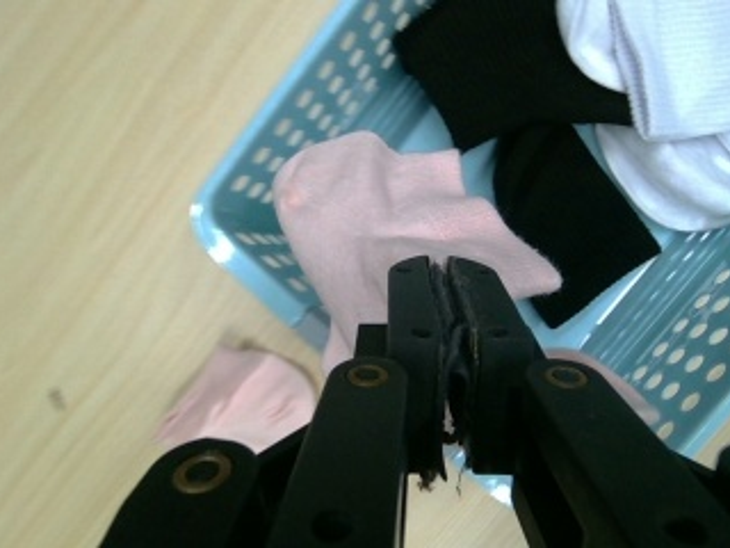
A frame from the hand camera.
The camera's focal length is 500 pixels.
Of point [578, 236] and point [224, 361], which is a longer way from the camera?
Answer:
Point [224, 361].
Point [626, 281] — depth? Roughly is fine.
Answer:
Around 251 mm.
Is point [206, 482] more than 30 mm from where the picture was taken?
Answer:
Yep.
